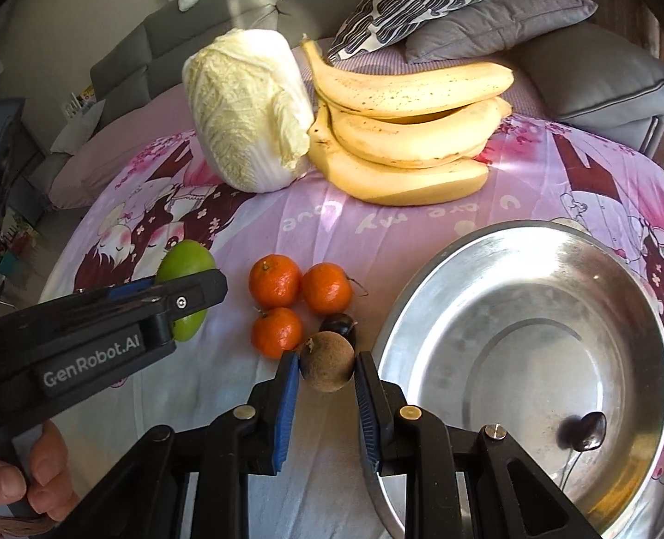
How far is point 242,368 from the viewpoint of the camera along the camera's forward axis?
0.192 meters

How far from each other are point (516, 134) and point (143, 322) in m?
0.387

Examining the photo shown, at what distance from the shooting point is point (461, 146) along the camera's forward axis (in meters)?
0.200

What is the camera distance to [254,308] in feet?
0.712

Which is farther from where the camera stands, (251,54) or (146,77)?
(146,77)

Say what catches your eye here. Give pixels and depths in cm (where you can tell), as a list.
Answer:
- dark cherry (337, 324)
- pink cartoon cloth (388, 222): 23.3 cm
- round brown fruit (326, 362): 11.0 cm
- silver bowl (480, 291): 17.7 cm
- napa cabbage (244, 111): 18.3 cm

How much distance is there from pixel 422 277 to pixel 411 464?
11.6 cm

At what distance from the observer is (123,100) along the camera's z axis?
107.0 cm

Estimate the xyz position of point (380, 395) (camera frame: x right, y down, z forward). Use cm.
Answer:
(1.6, 4.2, 8.7)

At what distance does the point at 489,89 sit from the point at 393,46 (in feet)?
1.332

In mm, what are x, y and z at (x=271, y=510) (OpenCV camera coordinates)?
(-38, 154, 130)

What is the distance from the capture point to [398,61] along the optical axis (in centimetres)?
40.8

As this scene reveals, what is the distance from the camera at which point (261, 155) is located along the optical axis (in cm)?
22.4

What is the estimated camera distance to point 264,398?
0.086 m

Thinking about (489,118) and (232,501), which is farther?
(489,118)

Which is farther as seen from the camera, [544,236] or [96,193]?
[96,193]

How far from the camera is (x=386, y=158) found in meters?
0.214

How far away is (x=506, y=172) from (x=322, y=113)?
18.9 centimetres
